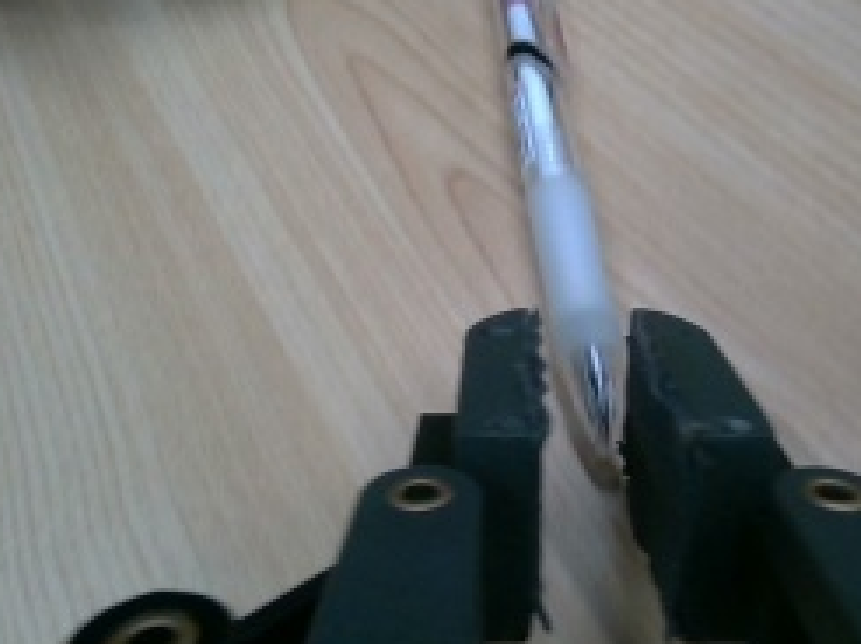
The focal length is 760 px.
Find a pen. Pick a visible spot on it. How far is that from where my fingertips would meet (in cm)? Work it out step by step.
Where the fingertips would meet: pixel (580, 372), depth: about 11.2 cm
Pen: pixel (586, 337), depth: about 11.0 cm
Ahead = object depth - fingertip depth = 11.0 - 11.2 = -0.2 cm
Right of the fingertips: about 0.1 cm
Down from the fingertips: about -0.5 cm
Straight-line distance = sqrt(ahead^2 + right^2 + down^2) = sqrt((-0.2)^2 + 0.1^2 + (-0.5)^2) = 0.5 cm
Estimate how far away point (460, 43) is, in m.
0.184
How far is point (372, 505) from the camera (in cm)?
6.7
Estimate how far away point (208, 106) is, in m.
0.178
